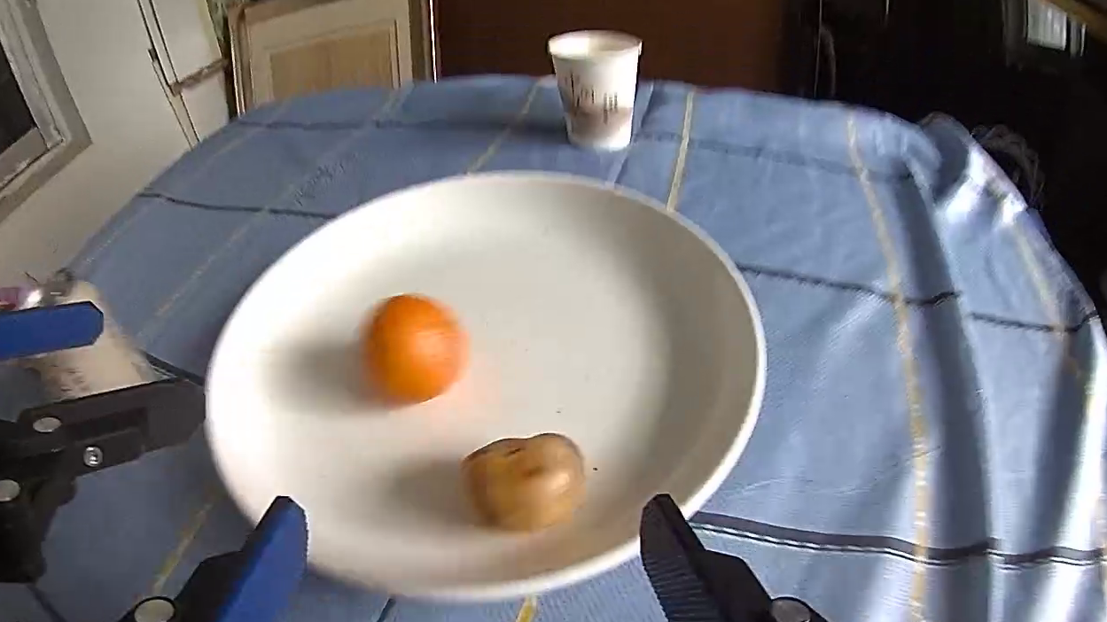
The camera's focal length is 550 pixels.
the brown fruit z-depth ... 7.0 inches
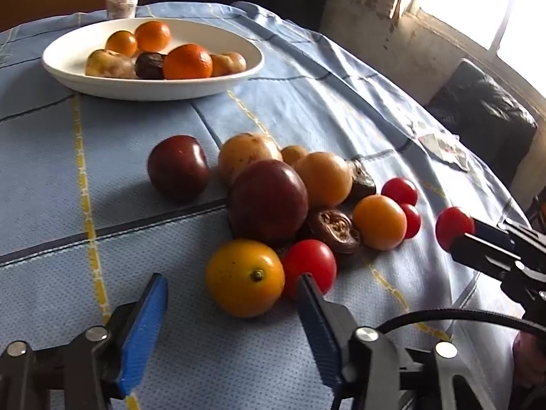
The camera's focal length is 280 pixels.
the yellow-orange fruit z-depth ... 4.5 inches
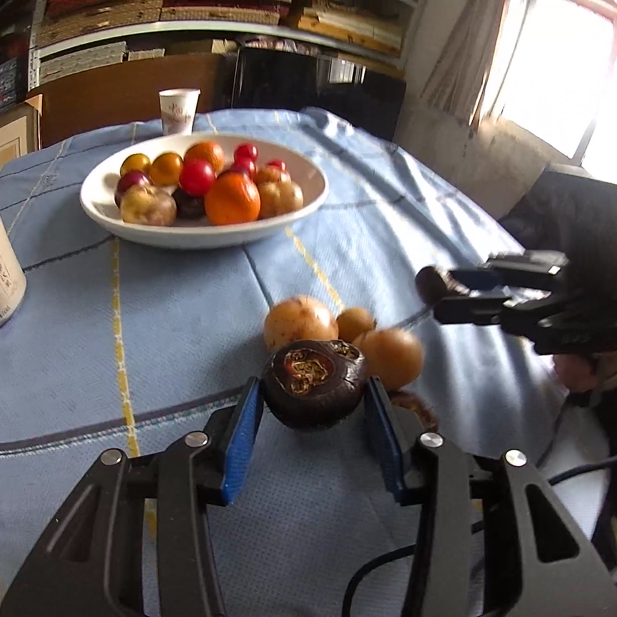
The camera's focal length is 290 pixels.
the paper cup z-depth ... 14.3 inches
